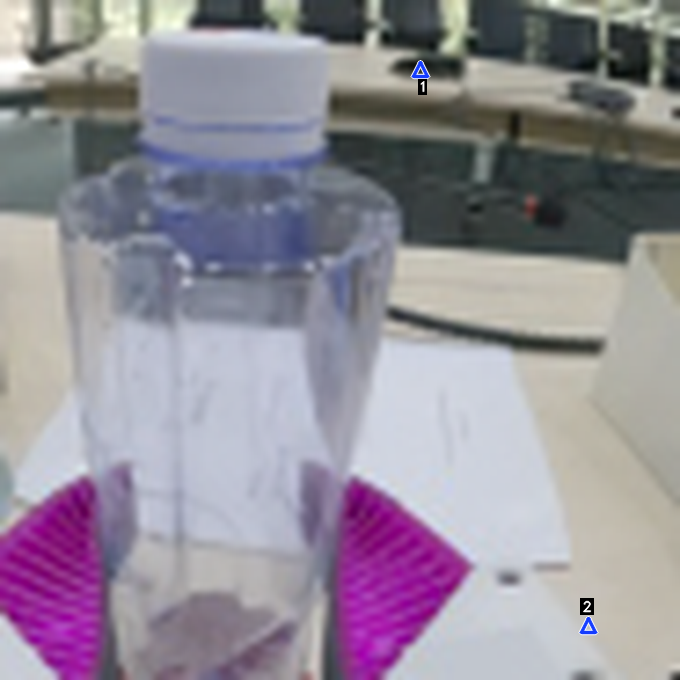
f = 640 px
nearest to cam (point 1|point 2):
point 2
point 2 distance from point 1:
170.9 centimetres
